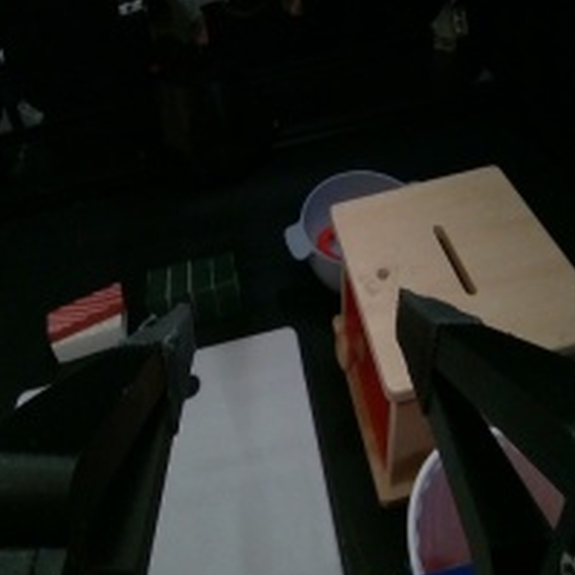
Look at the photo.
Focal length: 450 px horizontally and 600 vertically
Is it the case that pixel (226, 223) lies farther from the camera than pixel (171, 570)?
Answer: Yes
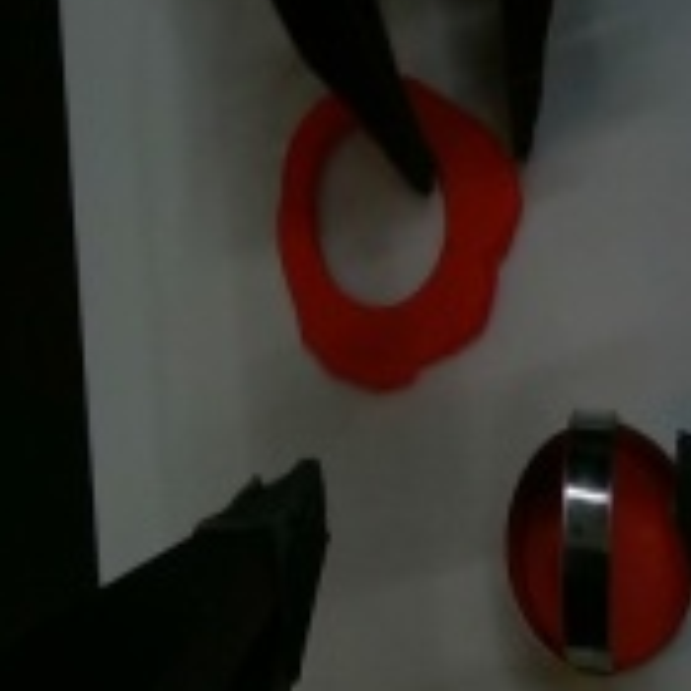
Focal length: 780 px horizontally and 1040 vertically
Is it the case that pixel (550, 584) lies farther from the camera than pixel (333, 333)?
Answer: No
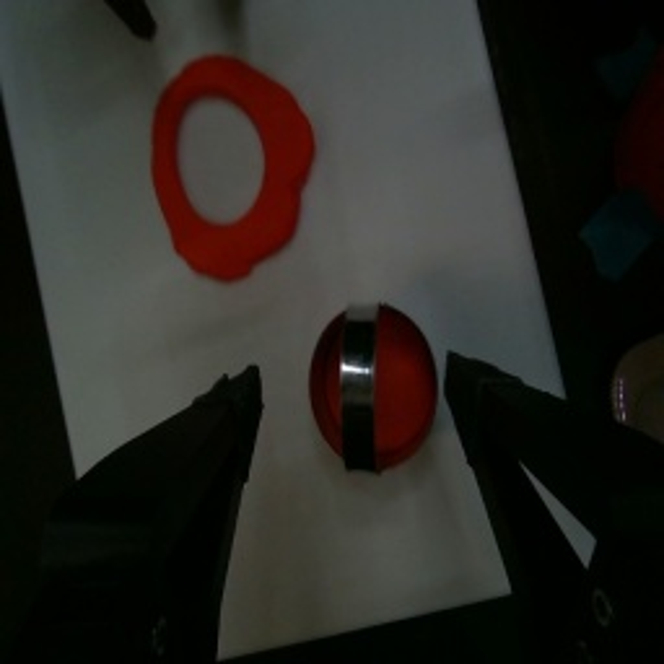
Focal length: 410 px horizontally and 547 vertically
Is it the case that pixel (185, 190) lies farther from the camera than pixel (522, 351)?
Answer: Yes
